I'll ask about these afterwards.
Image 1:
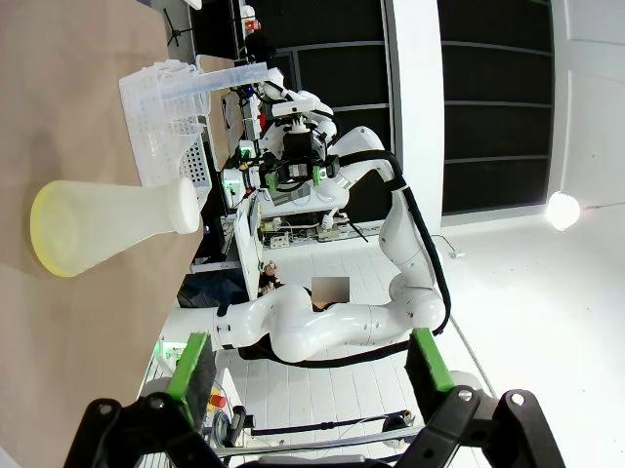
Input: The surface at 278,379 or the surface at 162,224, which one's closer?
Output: surface at 162,224
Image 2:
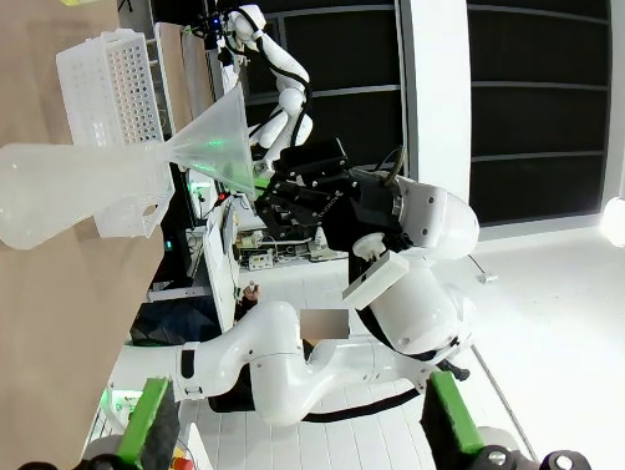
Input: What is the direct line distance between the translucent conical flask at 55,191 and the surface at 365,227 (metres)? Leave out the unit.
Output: 0.29
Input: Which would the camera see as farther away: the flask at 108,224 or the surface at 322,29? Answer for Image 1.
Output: surface at 322,29
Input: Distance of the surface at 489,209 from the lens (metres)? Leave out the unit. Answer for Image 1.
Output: 4.78
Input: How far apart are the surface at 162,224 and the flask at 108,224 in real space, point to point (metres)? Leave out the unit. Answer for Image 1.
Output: 0.05
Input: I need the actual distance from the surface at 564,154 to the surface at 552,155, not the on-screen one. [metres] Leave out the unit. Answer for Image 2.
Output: 0.17
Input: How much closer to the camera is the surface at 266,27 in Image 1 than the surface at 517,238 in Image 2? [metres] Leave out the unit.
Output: 1.31
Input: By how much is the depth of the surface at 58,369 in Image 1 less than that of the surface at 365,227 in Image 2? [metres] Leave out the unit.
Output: 0.17
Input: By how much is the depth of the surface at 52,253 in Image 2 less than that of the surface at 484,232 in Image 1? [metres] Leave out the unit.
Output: 4.07
